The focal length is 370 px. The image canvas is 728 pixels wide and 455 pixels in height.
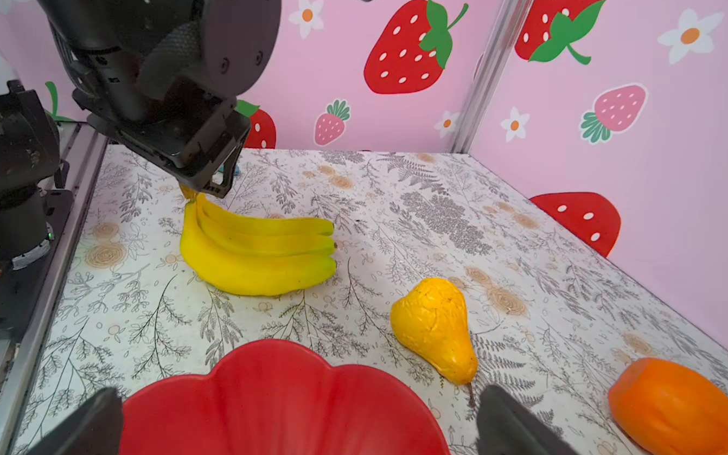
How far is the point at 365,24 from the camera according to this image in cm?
65.8

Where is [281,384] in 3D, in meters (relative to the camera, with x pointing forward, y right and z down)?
(0.264, -0.062, 0.105)

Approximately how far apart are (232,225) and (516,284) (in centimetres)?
36.4

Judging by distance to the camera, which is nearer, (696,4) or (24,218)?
(24,218)

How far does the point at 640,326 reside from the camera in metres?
0.513

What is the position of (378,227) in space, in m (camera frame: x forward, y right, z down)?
(0.531, 0.015, -0.002)

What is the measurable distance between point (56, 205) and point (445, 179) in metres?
0.620

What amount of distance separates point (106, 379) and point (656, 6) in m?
0.806

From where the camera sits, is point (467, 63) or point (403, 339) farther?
point (467, 63)

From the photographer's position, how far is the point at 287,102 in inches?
26.66

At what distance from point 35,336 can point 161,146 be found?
0.204 metres

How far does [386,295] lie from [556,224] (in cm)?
39.0

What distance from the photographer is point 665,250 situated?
60.0 centimetres

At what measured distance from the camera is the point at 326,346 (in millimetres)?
348

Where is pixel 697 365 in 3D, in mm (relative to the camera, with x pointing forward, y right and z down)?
(485, 357, 138)

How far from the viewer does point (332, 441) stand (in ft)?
0.871

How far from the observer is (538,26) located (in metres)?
0.735

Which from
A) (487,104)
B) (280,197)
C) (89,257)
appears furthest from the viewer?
(487,104)

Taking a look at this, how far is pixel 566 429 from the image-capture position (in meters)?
0.362

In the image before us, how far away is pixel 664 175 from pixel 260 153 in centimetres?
60.3

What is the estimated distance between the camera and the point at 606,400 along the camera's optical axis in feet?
1.326

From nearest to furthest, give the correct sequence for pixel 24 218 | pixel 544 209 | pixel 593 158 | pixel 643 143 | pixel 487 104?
pixel 24 218, pixel 643 143, pixel 593 158, pixel 544 209, pixel 487 104

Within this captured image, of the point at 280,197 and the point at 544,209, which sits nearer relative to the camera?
the point at 280,197
